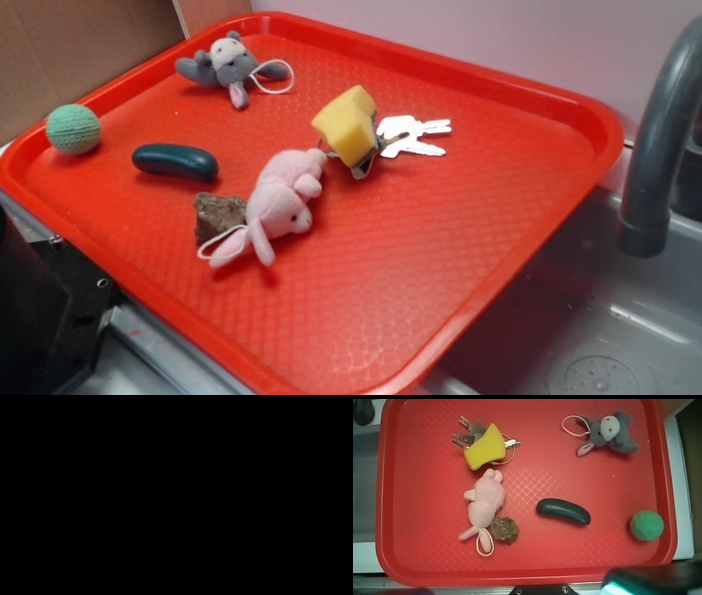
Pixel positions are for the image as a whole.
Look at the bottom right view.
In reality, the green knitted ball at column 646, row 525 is 45 millimeters wide.
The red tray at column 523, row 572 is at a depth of 287 millimeters.
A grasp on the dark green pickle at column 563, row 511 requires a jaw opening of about 24 millimeters.
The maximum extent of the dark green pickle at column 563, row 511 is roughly 75 millimeters.
